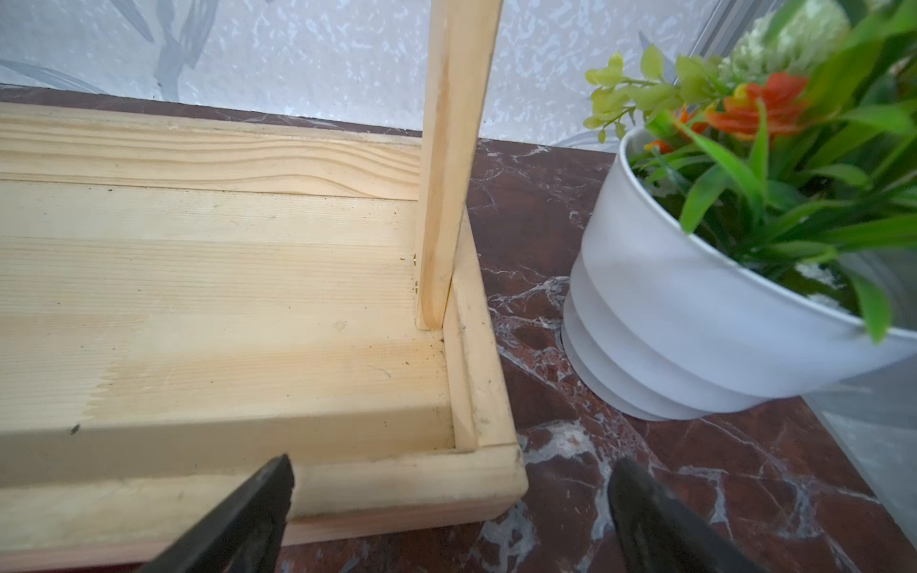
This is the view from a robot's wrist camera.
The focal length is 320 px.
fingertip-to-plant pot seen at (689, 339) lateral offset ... Right 9 cm.
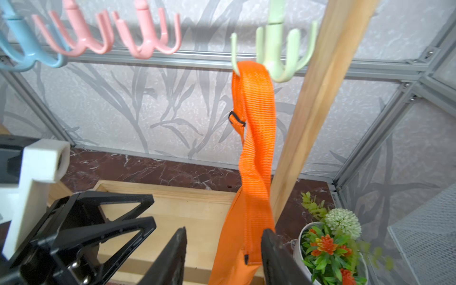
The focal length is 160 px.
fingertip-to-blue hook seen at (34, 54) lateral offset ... Left 21 cm.
